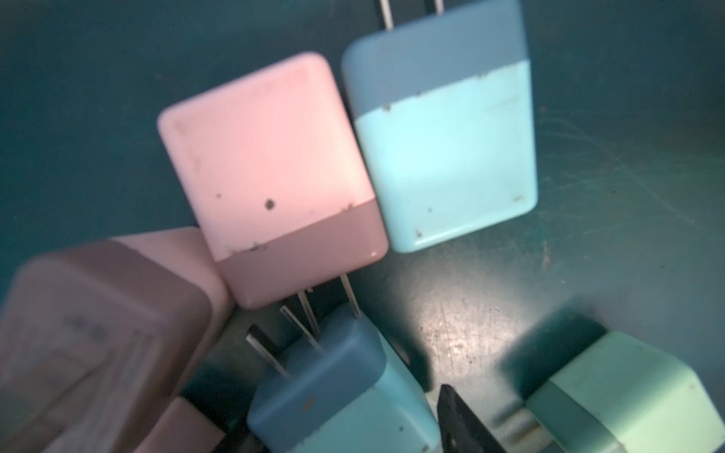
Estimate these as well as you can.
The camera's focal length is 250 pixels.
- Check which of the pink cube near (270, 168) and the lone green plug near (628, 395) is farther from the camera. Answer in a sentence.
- From the camera's viewpoint, the farther of the pink cube near (270, 168) and the lone green plug near (628, 395) is the lone green plug.
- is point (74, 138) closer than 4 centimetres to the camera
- no
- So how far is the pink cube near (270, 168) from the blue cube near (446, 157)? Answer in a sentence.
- Going straight from the pink cube near (270, 168) to the blue cube near (446, 157) covers 4.1 centimetres.
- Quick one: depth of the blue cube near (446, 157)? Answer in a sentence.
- In this image, the depth of the blue cube near (446, 157) is roughly 6.0 centimetres.
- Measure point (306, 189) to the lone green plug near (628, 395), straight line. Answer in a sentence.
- The estimated distance from the lone green plug near (628, 395) to point (306, 189) is 11.9 centimetres.
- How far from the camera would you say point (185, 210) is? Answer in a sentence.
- In this image, the depth of point (185, 210) is roughly 7.7 centimetres.
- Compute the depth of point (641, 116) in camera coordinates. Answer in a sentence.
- Point (641, 116) lies at roughly 8.2 centimetres from the camera.
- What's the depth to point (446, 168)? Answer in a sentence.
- The distance from the camera to point (446, 168) comes out to 6.0 centimetres.
